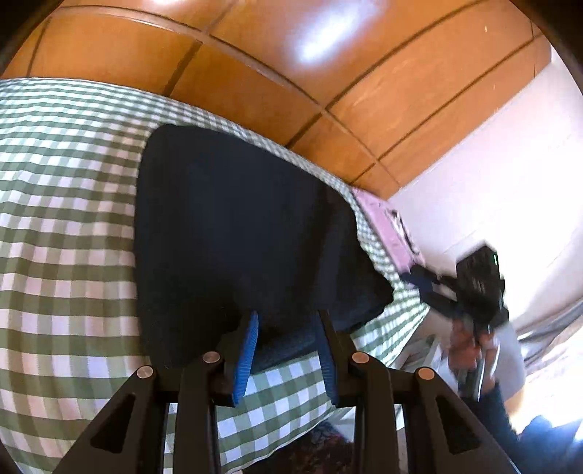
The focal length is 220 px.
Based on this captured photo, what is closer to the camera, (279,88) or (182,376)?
(182,376)

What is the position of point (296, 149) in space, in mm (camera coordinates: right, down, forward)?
(24, -302, 621)

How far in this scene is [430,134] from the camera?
712 mm

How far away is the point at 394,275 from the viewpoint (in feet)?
1.88

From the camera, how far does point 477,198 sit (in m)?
0.80

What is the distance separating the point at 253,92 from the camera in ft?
1.34

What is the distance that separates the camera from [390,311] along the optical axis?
43.6 centimetres

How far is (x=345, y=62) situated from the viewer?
0.39 m

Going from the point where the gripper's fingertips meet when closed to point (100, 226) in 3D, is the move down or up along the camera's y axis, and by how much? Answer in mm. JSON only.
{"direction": "up", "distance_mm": 56}

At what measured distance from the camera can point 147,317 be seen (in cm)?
13.2

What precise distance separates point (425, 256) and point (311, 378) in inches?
41.50

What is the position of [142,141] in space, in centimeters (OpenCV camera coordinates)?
(-18.7, -14.1, 21.6)

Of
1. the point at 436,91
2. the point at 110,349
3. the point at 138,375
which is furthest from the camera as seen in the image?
the point at 436,91

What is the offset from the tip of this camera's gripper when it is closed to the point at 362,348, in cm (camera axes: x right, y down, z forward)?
(11.0, 11.0, 16.7)

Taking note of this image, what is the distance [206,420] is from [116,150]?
0.28 meters

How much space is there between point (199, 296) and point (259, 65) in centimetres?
46.6

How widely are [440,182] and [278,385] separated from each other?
1170 millimetres

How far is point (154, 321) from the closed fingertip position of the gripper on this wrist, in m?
0.10

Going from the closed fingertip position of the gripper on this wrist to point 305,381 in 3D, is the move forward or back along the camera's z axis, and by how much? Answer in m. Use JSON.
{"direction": "forward", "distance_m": 0.072}

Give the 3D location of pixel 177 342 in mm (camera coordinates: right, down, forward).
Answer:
(-77, 63, 133)

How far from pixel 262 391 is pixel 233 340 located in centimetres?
11.5

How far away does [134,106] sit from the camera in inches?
9.10

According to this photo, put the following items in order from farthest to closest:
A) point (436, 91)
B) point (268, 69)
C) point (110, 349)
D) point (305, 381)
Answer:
point (436, 91) > point (268, 69) > point (305, 381) > point (110, 349)

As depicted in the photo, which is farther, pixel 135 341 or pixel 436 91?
pixel 436 91

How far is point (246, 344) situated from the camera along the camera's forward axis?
89mm

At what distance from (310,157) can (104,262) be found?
0.66m
